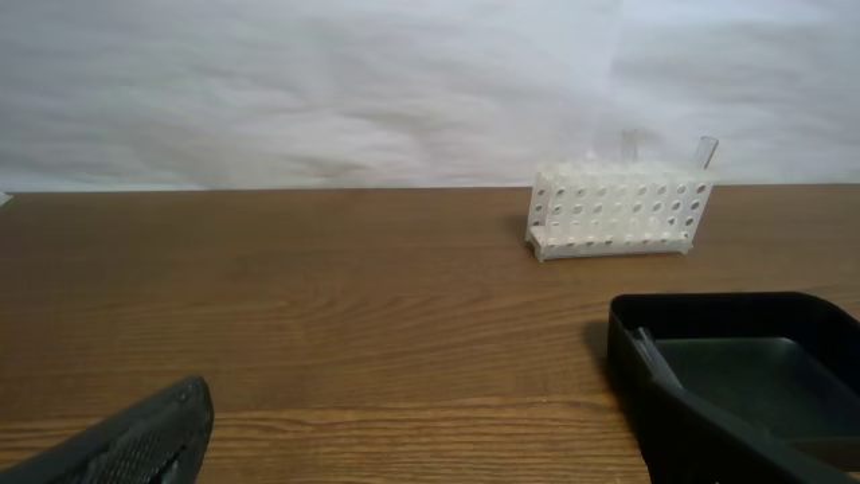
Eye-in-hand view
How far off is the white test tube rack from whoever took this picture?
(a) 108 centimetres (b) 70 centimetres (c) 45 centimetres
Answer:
c
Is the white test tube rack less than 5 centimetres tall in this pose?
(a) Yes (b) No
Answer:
b
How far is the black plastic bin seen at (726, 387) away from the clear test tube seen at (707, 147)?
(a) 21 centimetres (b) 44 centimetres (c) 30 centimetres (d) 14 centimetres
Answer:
b
